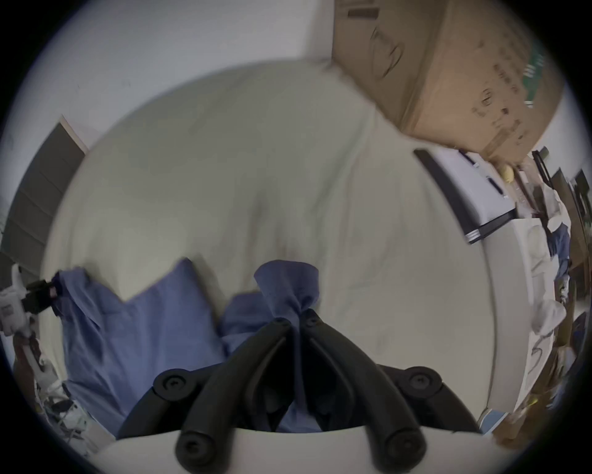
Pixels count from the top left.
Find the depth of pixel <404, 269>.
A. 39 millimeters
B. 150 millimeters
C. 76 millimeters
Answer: B
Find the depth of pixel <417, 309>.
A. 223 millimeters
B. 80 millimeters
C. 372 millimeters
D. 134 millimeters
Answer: D
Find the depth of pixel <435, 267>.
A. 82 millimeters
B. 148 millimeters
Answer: B
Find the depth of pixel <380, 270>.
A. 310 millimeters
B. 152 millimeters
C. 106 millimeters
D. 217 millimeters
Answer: B
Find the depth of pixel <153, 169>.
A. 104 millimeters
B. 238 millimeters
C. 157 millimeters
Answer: B
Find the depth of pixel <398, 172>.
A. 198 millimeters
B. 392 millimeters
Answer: A
